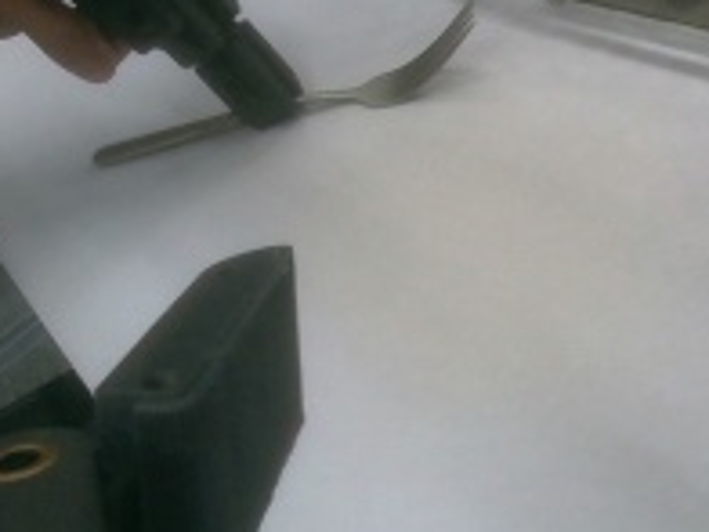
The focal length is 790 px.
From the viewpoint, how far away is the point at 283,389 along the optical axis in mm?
92

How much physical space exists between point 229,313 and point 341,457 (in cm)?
14.8

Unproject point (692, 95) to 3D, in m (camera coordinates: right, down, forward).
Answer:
(0.120, -0.060, 0.264)

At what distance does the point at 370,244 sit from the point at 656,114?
11.0 centimetres

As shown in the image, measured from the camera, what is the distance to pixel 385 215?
28.3cm

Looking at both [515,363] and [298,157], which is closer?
[515,363]

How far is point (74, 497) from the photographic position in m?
0.064

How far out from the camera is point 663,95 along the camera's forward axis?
0.270 m

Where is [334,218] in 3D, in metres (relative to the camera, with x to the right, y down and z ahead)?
(-0.006, -0.017, 0.291)

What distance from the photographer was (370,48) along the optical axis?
1.191 ft

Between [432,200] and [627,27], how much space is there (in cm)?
11.3

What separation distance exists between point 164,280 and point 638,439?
0.605 ft

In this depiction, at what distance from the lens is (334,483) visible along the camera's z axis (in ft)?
0.713

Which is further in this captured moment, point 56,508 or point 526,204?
point 526,204

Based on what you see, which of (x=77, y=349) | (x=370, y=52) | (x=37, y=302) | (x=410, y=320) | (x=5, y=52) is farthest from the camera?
(x=5, y=52)

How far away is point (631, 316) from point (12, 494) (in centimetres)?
18.3

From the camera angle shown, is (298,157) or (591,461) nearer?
(591,461)

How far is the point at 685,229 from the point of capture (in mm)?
227

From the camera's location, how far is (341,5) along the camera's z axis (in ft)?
1.316

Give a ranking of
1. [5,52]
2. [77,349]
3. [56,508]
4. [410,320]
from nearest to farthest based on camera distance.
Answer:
[56,508], [410,320], [77,349], [5,52]

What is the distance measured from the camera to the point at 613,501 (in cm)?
18.4

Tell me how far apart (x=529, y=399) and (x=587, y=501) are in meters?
0.033

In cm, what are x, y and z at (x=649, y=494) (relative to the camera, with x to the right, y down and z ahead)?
(7.0, 5.4, 18.1)
